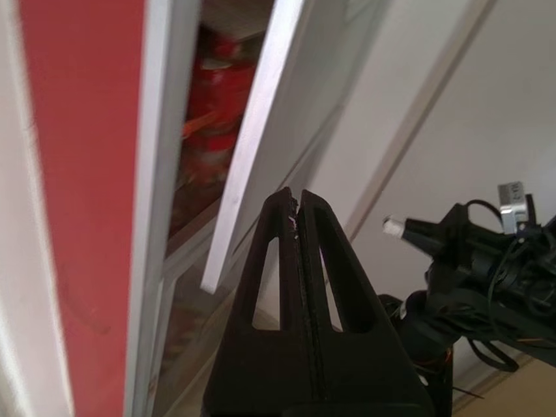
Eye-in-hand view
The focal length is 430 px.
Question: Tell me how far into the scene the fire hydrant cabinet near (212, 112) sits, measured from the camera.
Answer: I'd say 58.6 centimetres.

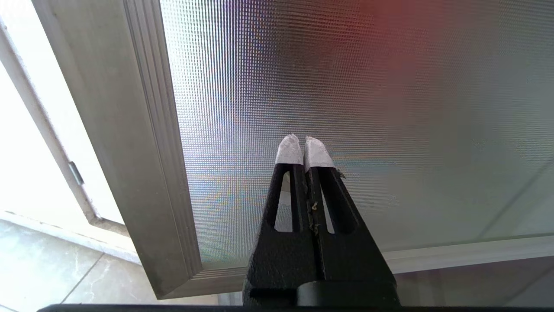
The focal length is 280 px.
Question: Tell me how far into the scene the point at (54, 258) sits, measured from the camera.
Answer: I'd say 115.8 centimetres.

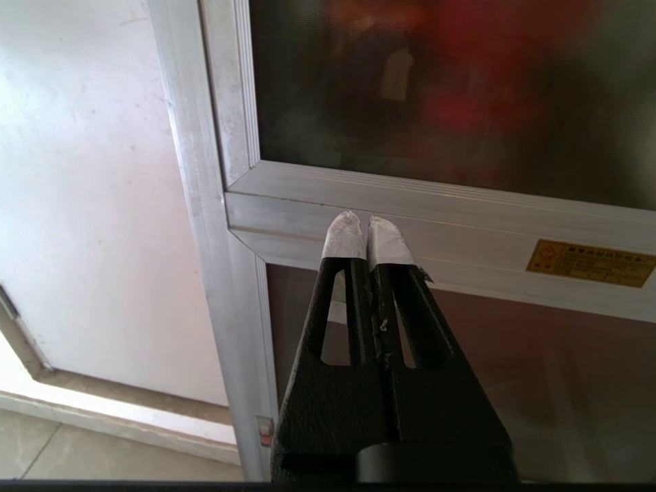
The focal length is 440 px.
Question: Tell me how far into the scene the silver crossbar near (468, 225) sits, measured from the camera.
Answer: I'd say 34.5 centimetres.

